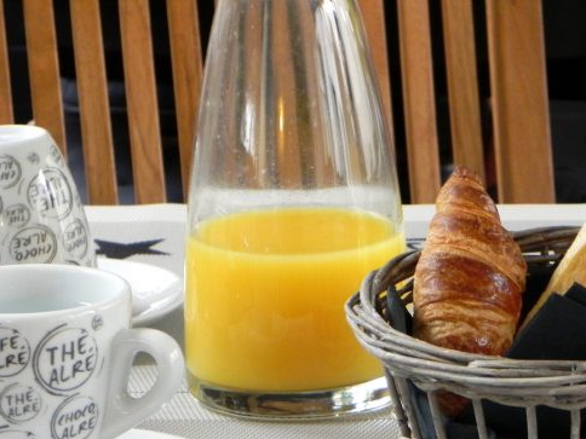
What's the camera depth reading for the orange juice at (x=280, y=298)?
106.2 cm
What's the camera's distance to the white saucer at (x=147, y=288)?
121.0 cm
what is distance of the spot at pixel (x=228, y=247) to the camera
106.8 cm
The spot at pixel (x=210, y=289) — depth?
107.6 cm
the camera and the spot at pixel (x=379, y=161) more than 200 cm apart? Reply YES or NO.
NO
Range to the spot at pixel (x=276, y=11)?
105.6 cm
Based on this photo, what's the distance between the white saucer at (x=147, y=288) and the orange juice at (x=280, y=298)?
17.2 cm
